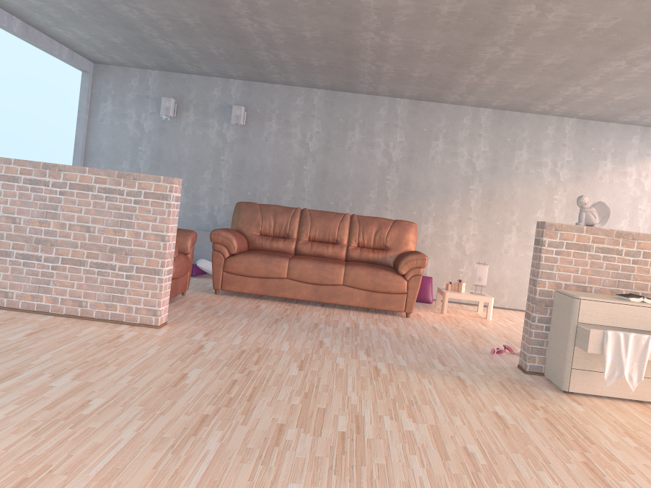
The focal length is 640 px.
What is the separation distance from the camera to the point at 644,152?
25.7 feet

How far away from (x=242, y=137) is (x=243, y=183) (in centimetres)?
58

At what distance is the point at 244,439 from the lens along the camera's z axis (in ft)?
8.44

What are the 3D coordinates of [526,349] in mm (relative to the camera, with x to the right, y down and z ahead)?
(1399, 737, 4429)

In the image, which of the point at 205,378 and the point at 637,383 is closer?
the point at 205,378

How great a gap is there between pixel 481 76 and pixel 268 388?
13.9 ft

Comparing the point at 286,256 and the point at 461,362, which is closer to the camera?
the point at 461,362

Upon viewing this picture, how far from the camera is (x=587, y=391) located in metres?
3.92

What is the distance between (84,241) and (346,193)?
13.4 feet

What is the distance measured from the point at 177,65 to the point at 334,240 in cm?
284

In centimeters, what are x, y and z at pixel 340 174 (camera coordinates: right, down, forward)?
(19, -87, 803)

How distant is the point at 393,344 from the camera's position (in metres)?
4.90

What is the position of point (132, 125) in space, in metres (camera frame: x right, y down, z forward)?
(-2.44, -1.50, 8.11)

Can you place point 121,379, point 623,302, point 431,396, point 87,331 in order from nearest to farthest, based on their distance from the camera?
point 121,379 < point 431,396 < point 623,302 < point 87,331

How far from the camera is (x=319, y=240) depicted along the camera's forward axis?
7043 mm

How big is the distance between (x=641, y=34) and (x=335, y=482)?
3.94 meters

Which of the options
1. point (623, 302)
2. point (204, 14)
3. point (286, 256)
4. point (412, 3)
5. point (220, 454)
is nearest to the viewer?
point (220, 454)

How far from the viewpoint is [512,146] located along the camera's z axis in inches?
312

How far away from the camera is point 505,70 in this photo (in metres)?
5.96

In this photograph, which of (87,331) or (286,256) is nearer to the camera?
(87,331)

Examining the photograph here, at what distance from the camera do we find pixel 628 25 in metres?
4.36

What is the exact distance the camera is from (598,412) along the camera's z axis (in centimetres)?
359

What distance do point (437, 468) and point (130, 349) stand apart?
6.80 feet
